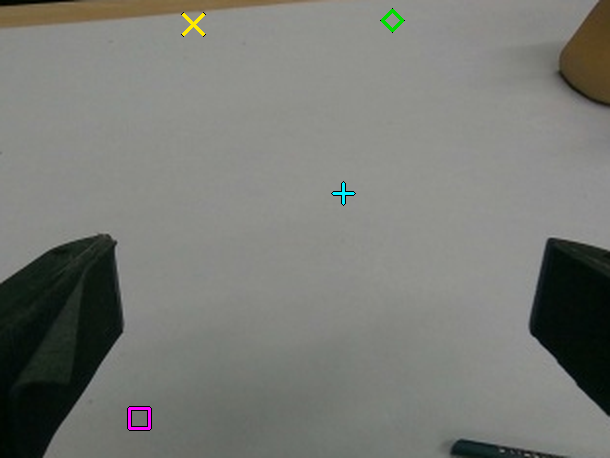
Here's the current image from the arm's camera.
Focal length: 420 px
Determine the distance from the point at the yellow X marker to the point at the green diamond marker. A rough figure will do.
169 mm
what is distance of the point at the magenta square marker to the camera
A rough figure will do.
137 mm
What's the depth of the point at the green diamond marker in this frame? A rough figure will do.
370 mm
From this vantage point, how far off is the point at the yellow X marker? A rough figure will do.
333 mm
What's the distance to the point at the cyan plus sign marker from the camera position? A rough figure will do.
219 mm
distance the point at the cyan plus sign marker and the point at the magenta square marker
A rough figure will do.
137 mm
